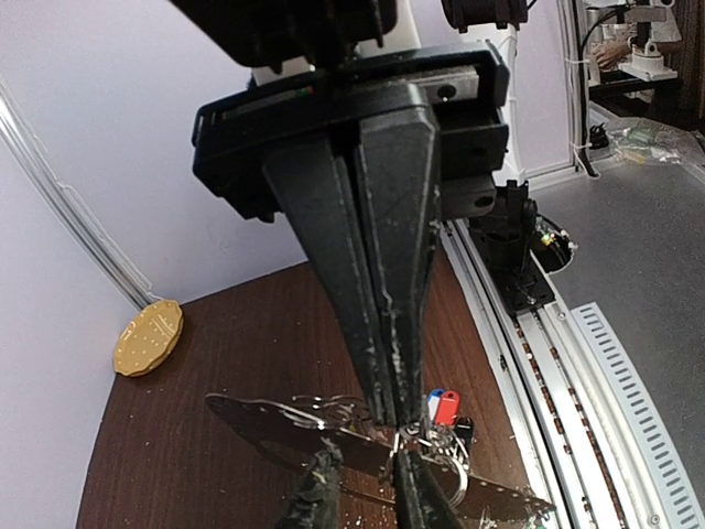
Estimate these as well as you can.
Input: What is the depth value of the surface at (212, 270)? Reply in plain English.
Output: Estimated at 0.763 meters.
Input: I'd like the distance from the camera to the surface at (133, 89). Reply in plain English.
Output: Maybe 0.491 meters.
Input: Identify whichever of the surface at (476, 416) and the surface at (187, 352) lies farther from the camera. Reply in plain English.
Output: That's the surface at (187, 352).
